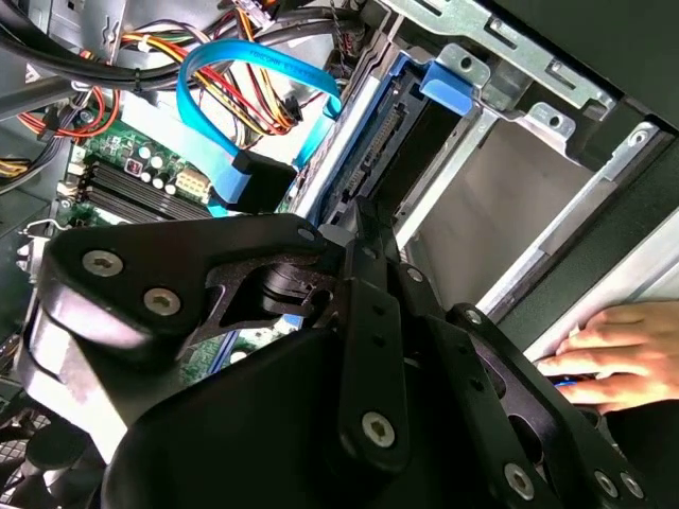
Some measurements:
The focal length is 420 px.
The z-distance from the camera to point [508, 480] is 66 mm.
Point [129, 300] lies at roughly 68 mm from the camera.
Straight-line distance, point [639, 371] to point [69, 165]: 465 mm.
The depth of point [639, 371] is 348 mm.
